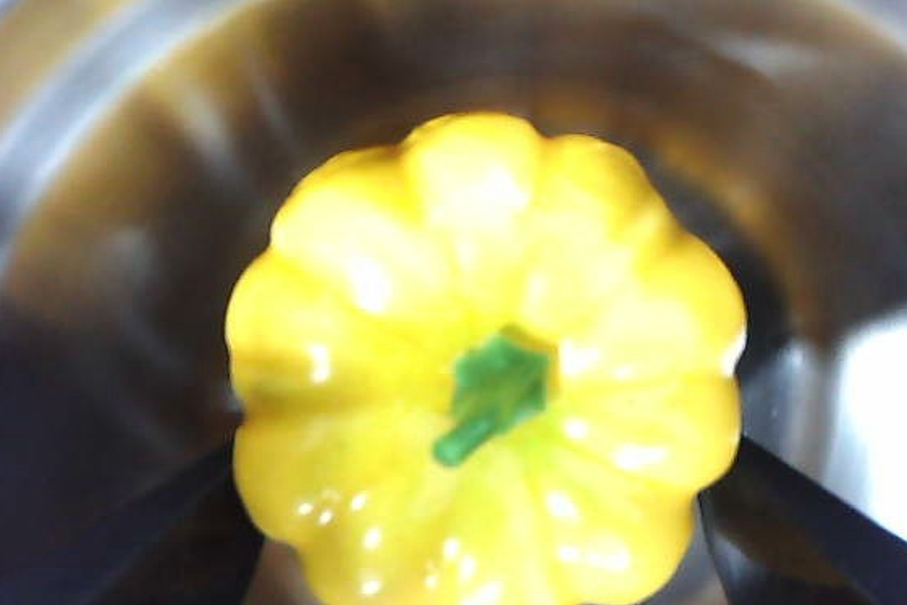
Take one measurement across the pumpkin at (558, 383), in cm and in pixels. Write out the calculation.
Actual size: about 6.4 cm
Edges: (233, 383), (736, 383)
Apparent size = 736 - 233 = 503 px
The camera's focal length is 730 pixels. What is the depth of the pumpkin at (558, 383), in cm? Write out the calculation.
Depth = focal length * actual size / apparent size = 730 * 6.4 / 503 = 9.3 cm
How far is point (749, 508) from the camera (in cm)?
9.7
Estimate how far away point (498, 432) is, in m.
0.091
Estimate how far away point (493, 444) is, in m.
0.093
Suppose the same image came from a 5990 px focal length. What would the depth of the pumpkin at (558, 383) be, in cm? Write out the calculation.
Depth = focal length * actual size / apparent size = 5990 * 6.4 / 503 = 76.2 cm
